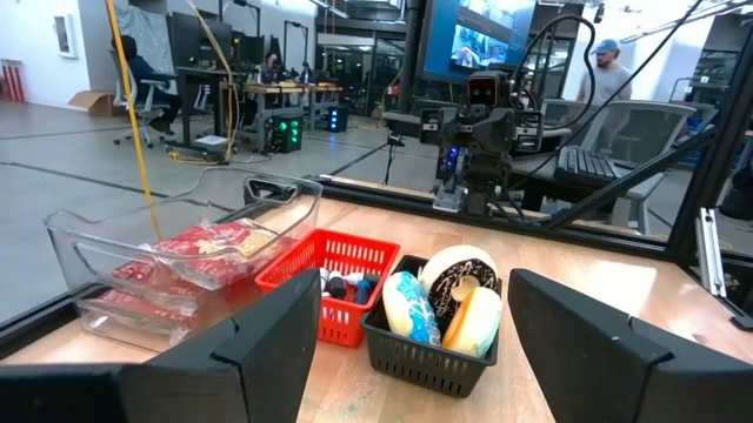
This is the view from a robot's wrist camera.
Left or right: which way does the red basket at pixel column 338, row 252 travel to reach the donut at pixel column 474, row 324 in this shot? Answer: right
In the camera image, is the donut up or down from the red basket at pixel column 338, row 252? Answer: down
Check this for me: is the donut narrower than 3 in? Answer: Yes
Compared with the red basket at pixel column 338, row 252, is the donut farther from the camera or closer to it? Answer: closer
